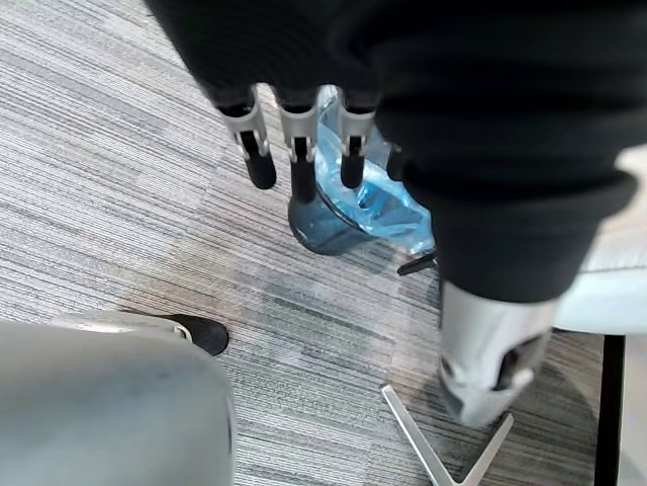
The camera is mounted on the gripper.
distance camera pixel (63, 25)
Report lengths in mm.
approximately 537 mm
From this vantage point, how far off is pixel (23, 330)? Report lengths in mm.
approximately 108 mm
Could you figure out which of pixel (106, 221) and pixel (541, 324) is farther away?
pixel (106, 221)
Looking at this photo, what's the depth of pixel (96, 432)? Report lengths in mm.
approximately 95 mm
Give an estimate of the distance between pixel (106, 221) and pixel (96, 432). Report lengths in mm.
approximately 516 mm
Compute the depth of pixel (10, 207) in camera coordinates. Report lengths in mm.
approximately 463 mm
